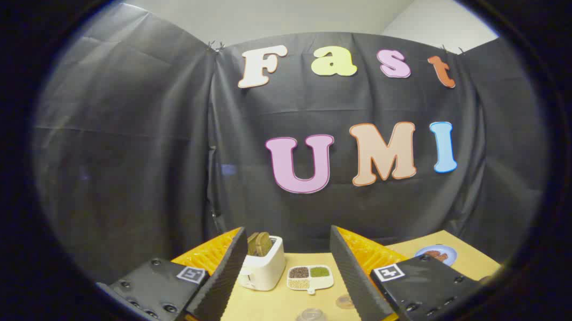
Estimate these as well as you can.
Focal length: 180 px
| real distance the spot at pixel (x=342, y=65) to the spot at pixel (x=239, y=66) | 21 in. |
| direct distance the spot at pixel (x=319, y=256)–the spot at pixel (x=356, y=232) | 10 in. |
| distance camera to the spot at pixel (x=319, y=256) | 24 in. |
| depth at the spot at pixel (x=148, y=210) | 18 in. |
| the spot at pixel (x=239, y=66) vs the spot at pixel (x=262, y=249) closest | The spot at pixel (x=262, y=249). |
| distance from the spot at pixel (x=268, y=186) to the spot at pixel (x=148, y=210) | 21 in. |
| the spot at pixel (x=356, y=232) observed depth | 29 in. |
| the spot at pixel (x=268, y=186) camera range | 31 in. |
